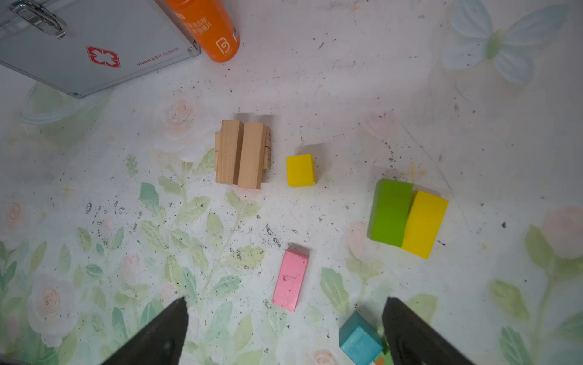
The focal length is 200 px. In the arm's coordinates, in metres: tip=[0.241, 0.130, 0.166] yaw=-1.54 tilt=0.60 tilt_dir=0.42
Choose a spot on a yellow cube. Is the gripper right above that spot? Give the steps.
Yellow cube: at (300, 164)
Where the gripper would land: (316, 248)
Offset right in the picture ≈ -0.013 m
Offset up in the picture ≈ 0.090 m
Picture right, in the arm's axes = (cos(yaw), sin(yaw)) = (cos(-1.54), sin(-1.54)) = (0.031, -1.000)
Picture up, in the arm's axes = (-sin(yaw), cos(yaw)) = (1.000, 0.031)
Move = offset right × picture right + offset up × picture up = -0.013 × (0.031, -1.000) + 0.090 × (1.000, 0.031) = (0.090, 0.016) m
New position = tip + move = (0.241, 0.130) + (0.090, 0.016) = (0.331, 0.146) m
Distance to move = √(0.090² + 0.016²) = 0.091 m
Lined up (within 0.02 m)? 0.091 ≥ 0.02, so no
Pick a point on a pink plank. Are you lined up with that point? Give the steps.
Pink plank: at (294, 264)
Where the gripper would land: (316, 248)
Offset right in the picture ≈ -0.023 m
Offset up in the picture ≈ -0.015 m
Picture right, in the arm's axes = (cos(yaw), sin(yaw)) = (cos(-1.54), sin(-1.54)) = (0.031, -1.000)
Picture up, in the arm's axes = (-sin(yaw), cos(yaw)) = (1.000, 0.031)
Move = offset right × picture right + offset up × picture up = -0.023 × (0.031, -1.000) + (-0.015) × (1.000, 0.031) = (-0.016, 0.023) m
New position = tip + move = (0.241, 0.130) + (-0.016, 0.023) = (0.225, 0.153) m
Distance to move = √((-0.016)² + 0.023²) = 0.028 m
Lined up (within 0.02 m)? 0.028 ≥ 0.02, so no
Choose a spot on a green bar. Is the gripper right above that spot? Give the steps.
Green bar: at (391, 202)
Where the gripper would land: (316, 248)
Offset right in the picture ≈ 0.080 m
Offset up in the picture ≈ 0.050 m
Picture right, in the arm's axes = (cos(yaw), sin(yaw)) = (cos(-1.54), sin(-1.54)) = (0.031, -1.000)
Picture up, in the arm's axes = (-sin(yaw), cos(yaw)) = (1.000, 0.031)
Move = offset right × picture right + offset up × picture up = 0.080 × (0.031, -1.000) + 0.050 × (1.000, 0.031) = (0.052, -0.078) m
New position = tip + move = (0.241, 0.130) + (0.052, -0.078) = (0.293, 0.052) m
Distance to move = √(0.052² + (-0.078)²) = 0.094 m
Lined up (within 0.02 m)? 0.094 ≥ 0.02, so no
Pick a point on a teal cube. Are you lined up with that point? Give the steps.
Teal cube: at (359, 338)
Where the gripper would land: (316, 248)
Offset right in the picture ≈ 0.045 m
Offset up in the picture ≈ -0.077 m
Picture right, in the arm's axes = (cos(yaw), sin(yaw)) = (cos(-1.54), sin(-1.54)) = (0.031, -1.000)
Picture up, in the arm's axes = (-sin(yaw), cos(yaw)) = (1.000, 0.031)
Move = offset right × picture right + offset up × picture up = 0.045 × (0.031, -1.000) + (-0.077) × (1.000, 0.031) = (-0.076, -0.047) m
New position = tip + move = (0.241, 0.130) + (-0.076, -0.047) = (0.165, 0.083) m
Distance to move = √((-0.076)² + (-0.047)²) = 0.089 m
Lined up (within 0.02 m)? 0.089 ≥ 0.02, so no
